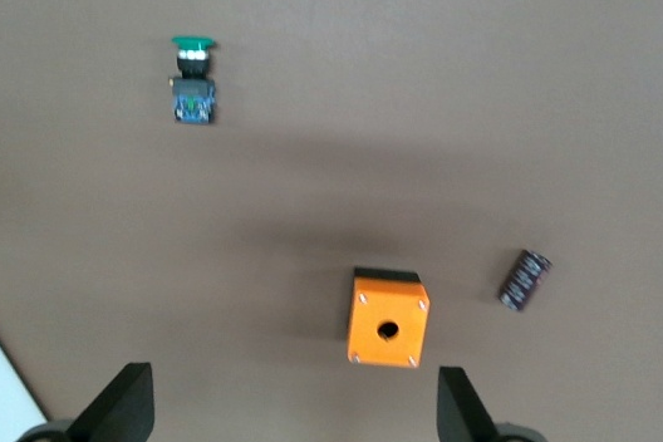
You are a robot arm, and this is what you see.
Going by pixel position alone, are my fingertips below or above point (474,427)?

above

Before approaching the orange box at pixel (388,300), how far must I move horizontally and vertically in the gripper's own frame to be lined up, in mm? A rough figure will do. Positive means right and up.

(69, -73)

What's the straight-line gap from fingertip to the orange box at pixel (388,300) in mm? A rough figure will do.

321

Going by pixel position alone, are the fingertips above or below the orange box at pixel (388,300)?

below

